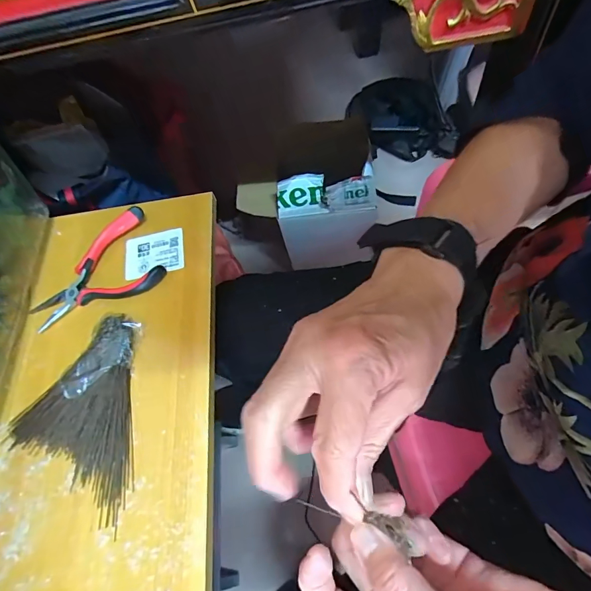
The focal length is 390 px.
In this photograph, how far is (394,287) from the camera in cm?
20.5

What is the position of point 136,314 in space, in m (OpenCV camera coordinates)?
(-0.146, 0.017, 0.359)

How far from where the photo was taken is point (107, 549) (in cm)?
27.7

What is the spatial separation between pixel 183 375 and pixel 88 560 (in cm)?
14.1

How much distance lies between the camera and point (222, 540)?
2.311 feet

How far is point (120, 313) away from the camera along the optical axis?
358 mm

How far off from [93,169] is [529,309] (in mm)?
700

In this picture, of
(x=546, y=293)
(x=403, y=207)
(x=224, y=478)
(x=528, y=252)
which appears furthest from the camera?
(x=403, y=207)

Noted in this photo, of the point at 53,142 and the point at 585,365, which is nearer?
the point at 585,365

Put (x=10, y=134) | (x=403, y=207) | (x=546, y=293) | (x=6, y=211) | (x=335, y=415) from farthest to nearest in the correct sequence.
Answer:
(x=403, y=207)
(x=10, y=134)
(x=6, y=211)
(x=546, y=293)
(x=335, y=415)

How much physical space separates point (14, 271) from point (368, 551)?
0.39 meters

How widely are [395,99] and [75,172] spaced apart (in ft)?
2.87

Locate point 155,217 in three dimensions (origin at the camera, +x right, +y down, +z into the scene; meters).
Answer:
(-0.148, -0.082, 0.413)

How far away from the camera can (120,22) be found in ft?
0.99

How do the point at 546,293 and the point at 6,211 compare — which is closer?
the point at 546,293

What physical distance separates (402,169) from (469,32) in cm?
69.3

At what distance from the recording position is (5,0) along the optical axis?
0.28 m

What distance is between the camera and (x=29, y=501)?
11.74 inches

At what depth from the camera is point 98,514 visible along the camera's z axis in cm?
28.8

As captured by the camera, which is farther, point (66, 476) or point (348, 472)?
point (66, 476)

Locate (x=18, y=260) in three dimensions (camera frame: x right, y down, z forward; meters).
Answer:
(-0.269, -0.034, 0.381)

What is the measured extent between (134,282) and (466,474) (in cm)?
39.2

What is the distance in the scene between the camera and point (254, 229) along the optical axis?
984 mm
